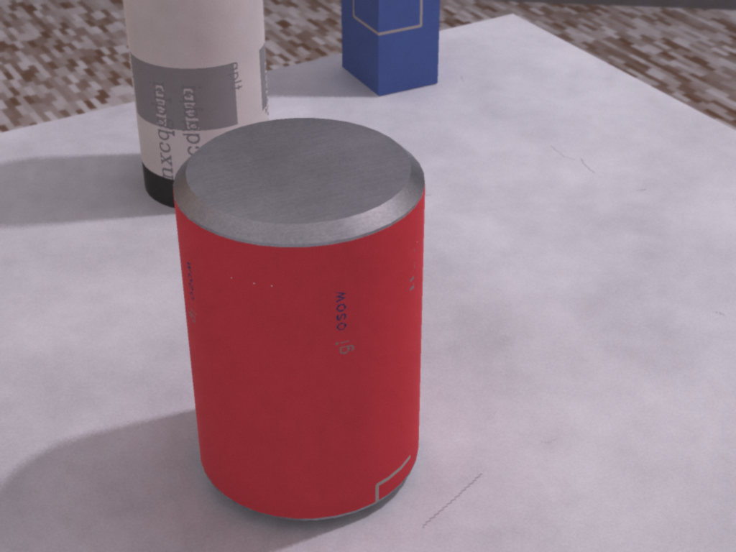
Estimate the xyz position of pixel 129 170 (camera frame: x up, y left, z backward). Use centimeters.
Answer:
(5.1, 11.5, -59.1)

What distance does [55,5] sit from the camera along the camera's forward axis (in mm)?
3080

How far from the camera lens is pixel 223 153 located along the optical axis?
36.7 centimetres

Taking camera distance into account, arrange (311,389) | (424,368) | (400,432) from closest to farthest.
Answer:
(311,389), (400,432), (424,368)

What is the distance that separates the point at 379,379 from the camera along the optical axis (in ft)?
1.20

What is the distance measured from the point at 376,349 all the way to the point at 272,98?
0.33 meters

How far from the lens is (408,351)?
0.37m

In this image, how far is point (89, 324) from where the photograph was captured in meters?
0.48

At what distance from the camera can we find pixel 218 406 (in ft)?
1.23

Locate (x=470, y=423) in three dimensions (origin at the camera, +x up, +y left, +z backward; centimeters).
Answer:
(-5.2, -3.6, -43.2)

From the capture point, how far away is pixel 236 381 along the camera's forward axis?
362 millimetres

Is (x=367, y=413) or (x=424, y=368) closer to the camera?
(x=367, y=413)

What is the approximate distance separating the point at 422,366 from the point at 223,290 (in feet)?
0.43

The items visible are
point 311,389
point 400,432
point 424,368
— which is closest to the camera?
point 311,389

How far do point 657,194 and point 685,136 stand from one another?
2.58 inches

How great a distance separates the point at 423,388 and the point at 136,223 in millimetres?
172

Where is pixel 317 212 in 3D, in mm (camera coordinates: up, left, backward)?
(17, 14, -337)

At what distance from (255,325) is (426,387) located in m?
0.12

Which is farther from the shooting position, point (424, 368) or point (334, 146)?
point (424, 368)

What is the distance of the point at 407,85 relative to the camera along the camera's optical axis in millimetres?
666

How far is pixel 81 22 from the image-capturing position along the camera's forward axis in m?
2.98

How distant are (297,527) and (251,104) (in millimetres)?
220
